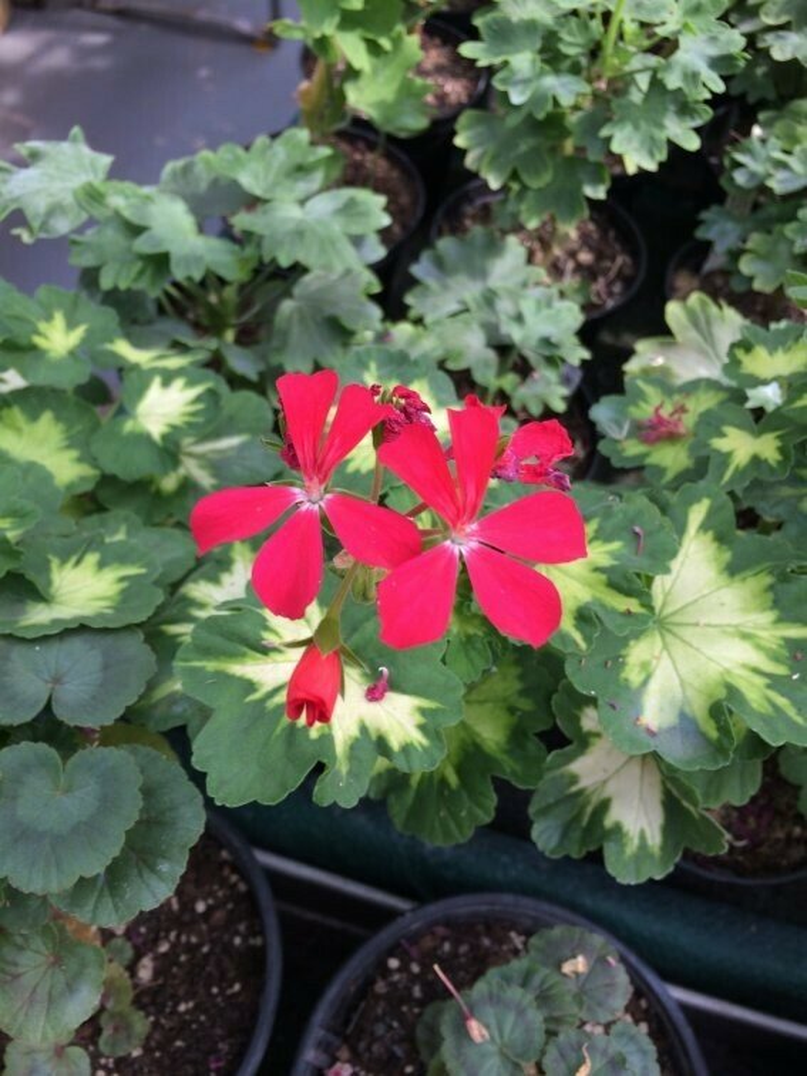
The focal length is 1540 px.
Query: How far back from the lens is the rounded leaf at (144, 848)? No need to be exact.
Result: About 43 centimeters
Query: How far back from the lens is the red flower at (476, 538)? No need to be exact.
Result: About 36 centimeters
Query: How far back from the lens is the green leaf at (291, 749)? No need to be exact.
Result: About 40 centimeters
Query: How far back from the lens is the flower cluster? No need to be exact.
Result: About 35 centimeters
